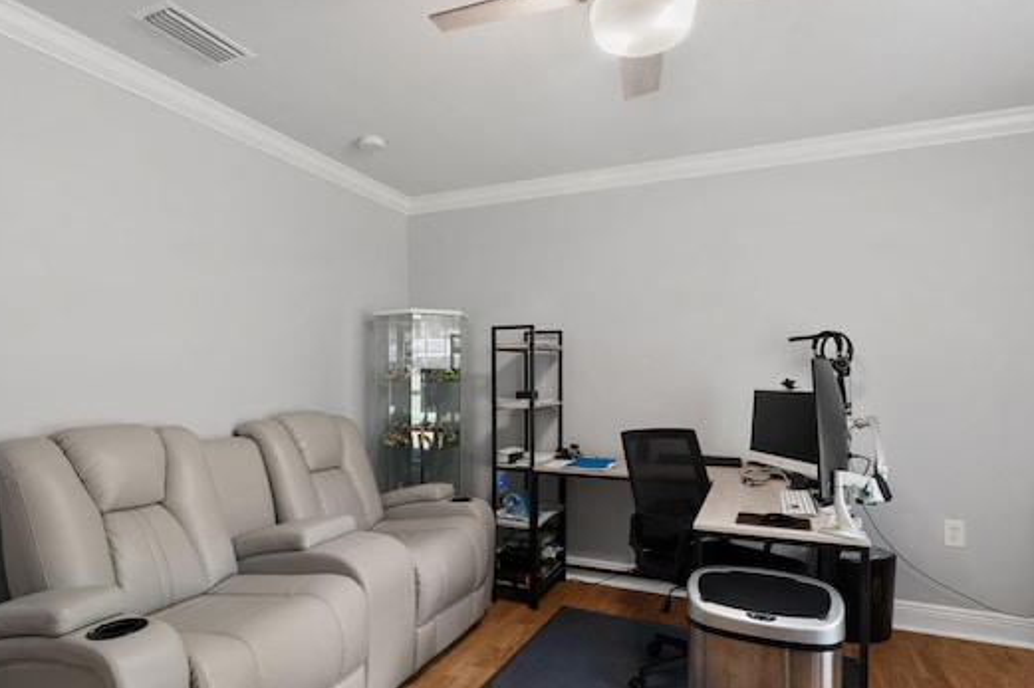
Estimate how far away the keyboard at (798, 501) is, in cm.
241.0
